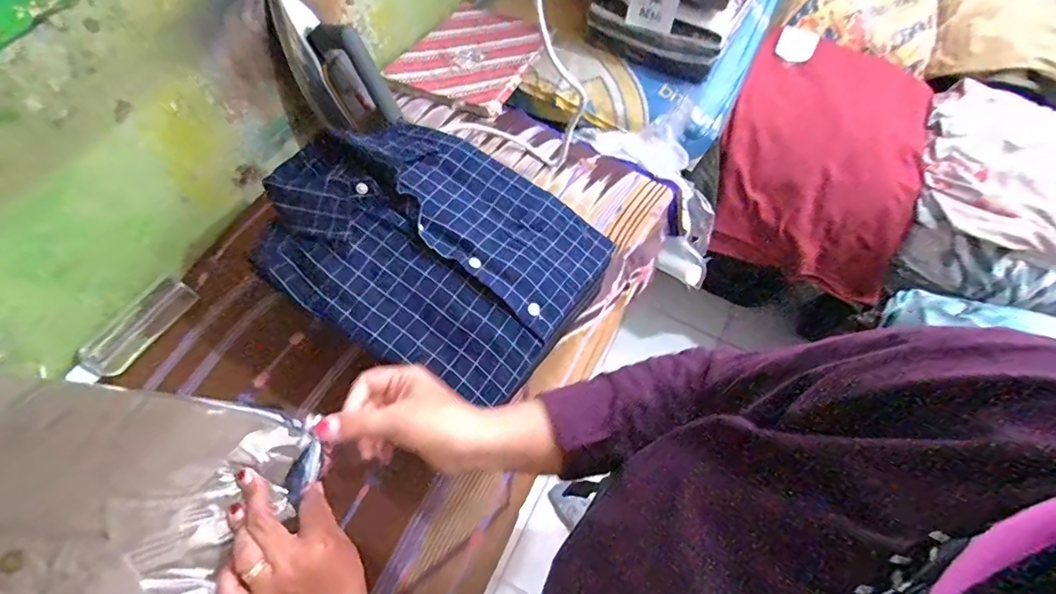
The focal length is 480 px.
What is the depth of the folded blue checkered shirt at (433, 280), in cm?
51.4
